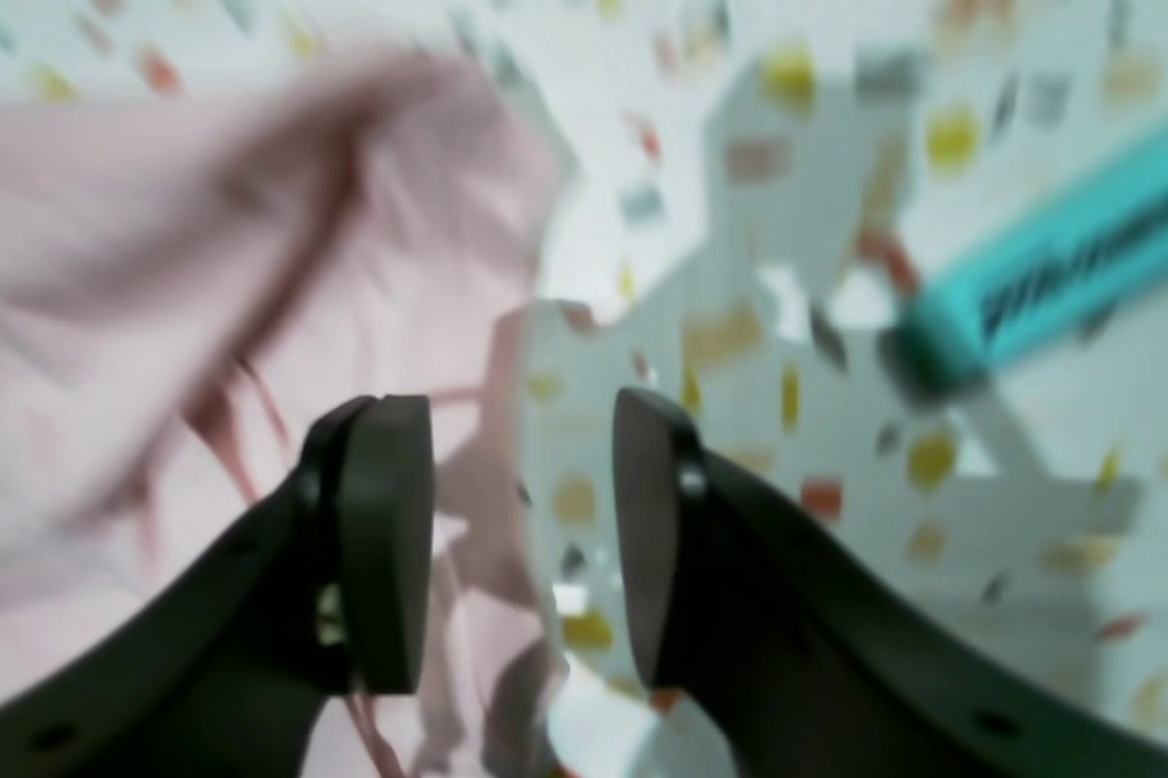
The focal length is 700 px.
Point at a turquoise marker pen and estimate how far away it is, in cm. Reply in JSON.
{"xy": [1088, 244], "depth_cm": 13.7}
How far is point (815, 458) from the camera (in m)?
0.151
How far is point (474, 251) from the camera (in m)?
0.158
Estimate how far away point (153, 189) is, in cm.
16.0
